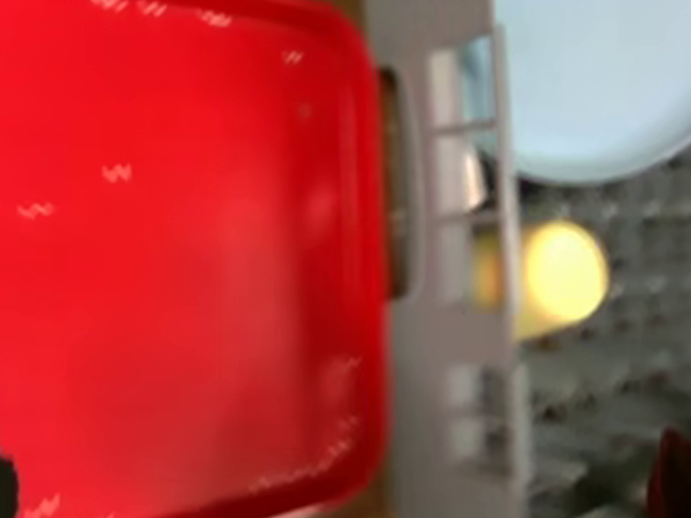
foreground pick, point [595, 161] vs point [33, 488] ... point [33, 488]
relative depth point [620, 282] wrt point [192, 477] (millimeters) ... 202
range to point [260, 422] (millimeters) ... 380
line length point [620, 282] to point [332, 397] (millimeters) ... 286
